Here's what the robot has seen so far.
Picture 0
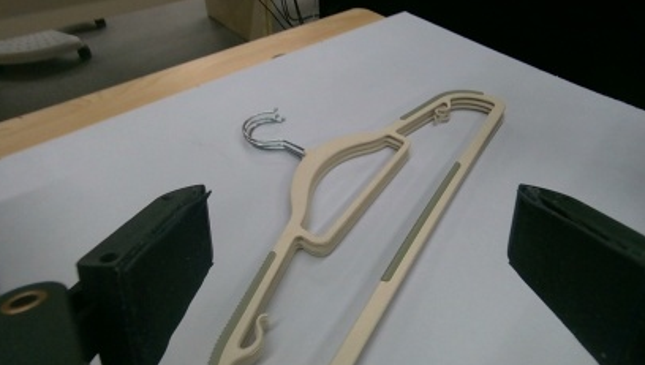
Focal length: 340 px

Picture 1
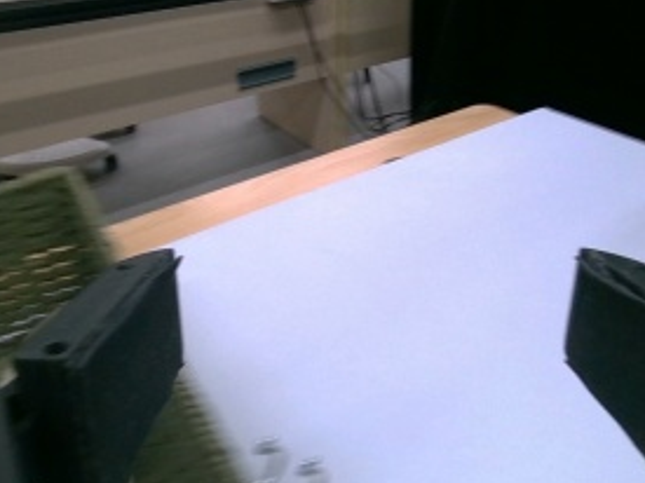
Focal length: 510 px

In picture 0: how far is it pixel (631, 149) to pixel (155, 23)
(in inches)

85.1

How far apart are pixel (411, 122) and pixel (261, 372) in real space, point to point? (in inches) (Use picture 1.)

58.8

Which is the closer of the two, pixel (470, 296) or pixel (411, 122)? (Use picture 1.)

pixel (470, 296)

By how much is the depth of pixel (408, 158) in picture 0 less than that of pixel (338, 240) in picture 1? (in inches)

4.9

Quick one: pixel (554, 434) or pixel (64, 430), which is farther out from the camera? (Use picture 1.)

pixel (554, 434)

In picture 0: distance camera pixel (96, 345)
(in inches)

2.4

